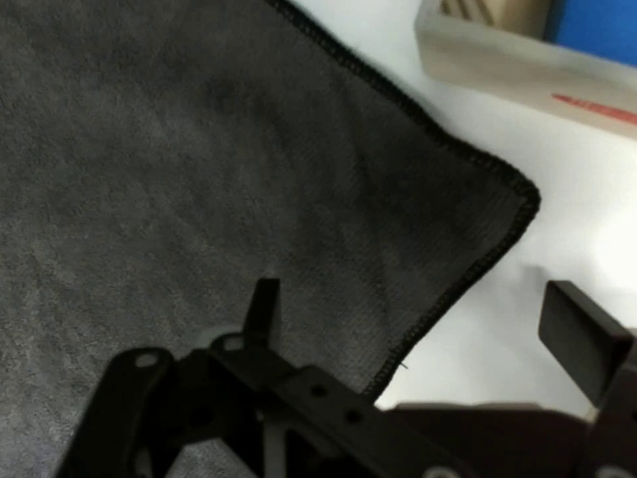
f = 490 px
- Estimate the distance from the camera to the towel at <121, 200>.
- about 214 mm
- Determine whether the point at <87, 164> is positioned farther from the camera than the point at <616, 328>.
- yes
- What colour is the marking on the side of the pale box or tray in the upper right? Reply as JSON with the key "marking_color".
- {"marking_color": "red"}
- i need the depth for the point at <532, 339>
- about 185 mm
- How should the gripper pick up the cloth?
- Pinch it gently by the corner
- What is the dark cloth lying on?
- A white surface
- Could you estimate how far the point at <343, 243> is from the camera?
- about 194 mm
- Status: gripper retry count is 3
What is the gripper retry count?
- The gripper retry count is 3.
